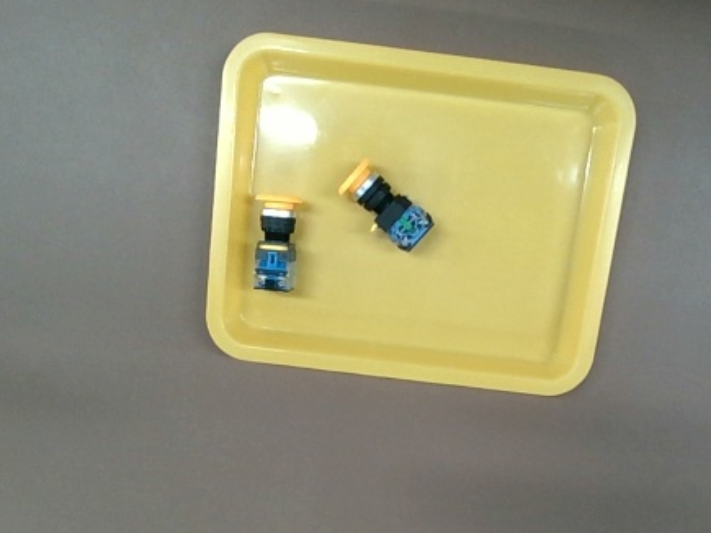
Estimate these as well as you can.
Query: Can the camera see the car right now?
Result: nope
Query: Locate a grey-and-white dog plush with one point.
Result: I can't tell, because I don't see any grey-and-white dog plush.
Query: Locate a yellow tray with one point.
Result: (510, 318)
